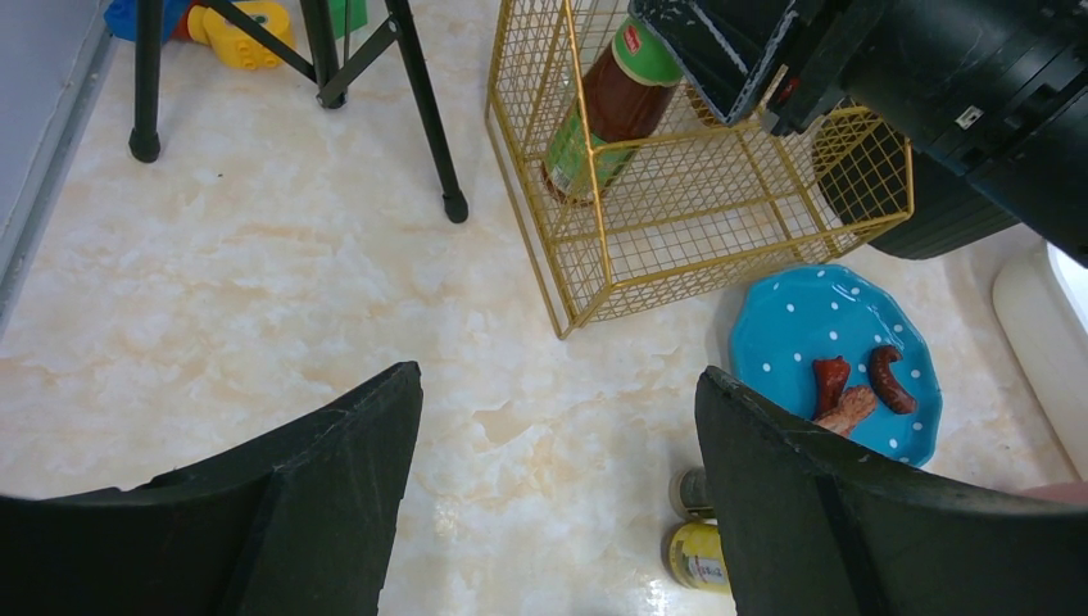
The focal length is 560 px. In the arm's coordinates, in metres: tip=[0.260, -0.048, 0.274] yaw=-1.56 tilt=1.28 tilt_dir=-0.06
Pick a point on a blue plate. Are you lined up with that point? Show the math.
Blue plate: at (817, 315)
Where the gripper would land, going straight down: (469, 479)
Error right in the image ≈ 0.297 m
Error up in the image ≈ 0.146 m
Image right, in the arm's axes = (cos(yaw), sin(yaw)) = (cos(-1.56), sin(-1.56)) = (0.011, -1.000)
Image up, in the arm's axes = (-sin(yaw), cos(yaw)) = (1.000, 0.011)
Move = error right × image right + error up × image up = 0.297 × (0.011, -1.000) + 0.146 × (1.000, 0.011) = (0.149, -0.295) m
Target = tip + move = (0.260, -0.048) + (0.149, -0.295) = (0.409, -0.343) m
Distance to move = √(0.149² + (-0.295)²) = 0.330 m
Lined up (within 0.02 m)? 0.330 ≥ 0.02, so no
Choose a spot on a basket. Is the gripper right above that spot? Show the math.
Basket: at (730, 204)
Where the gripper would land, going straight down: (469, 479)
Error right in the image ≈ 0.225 m
Error up in the image ≈ 0.251 m
Image right, in the arm's axes = (cos(yaw), sin(yaw)) = (cos(-1.56), sin(-1.56)) = (0.011, -1.000)
Image up, in the arm's axes = (-sin(yaw), cos(yaw)) = (1.000, 0.011)
Move = error right × image right + error up × image up = 0.225 × (0.011, -1.000) + 0.251 × (1.000, 0.011) = (0.253, -0.222) m
Target = tip + move = (0.260, -0.048) + (0.253, -0.222) = (0.513, -0.270) m
Distance to move = √(0.253² + (-0.222)²) = 0.337 m
Lined up (within 0.02 m)? 0.337 ≥ 0.02, so no
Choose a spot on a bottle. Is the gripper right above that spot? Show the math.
Bottle: at (633, 77)
Where the gripper would land, going straight down: (469, 479)
Error right in the image ≈ 0.063 m
Error up in the image ≈ 0.198 m
Image right, in the arm's axes = (cos(yaw), sin(yaw)) = (cos(-1.56), sin(-1.56)) = (0.011, -1.000)
Image up, in the arm's axes = (-sin(yaw), cos(yaw)) = (1.000, 0.011)
Move = error right × image right + error up × image up = 0.063 × (0.011, -1.000) + 0.198 × (1.000, 0.011) = (0.199, -0.061) m
Target = tip + move = (0.260, -0.048) + (0.199, -0.061) = (0.459, -0.109) m
Distance to move = √(0.199² + (-0.061)²) = 0.208 m
Lined up (within 0.02 m)? 0.208 ≥ 0.02, so no
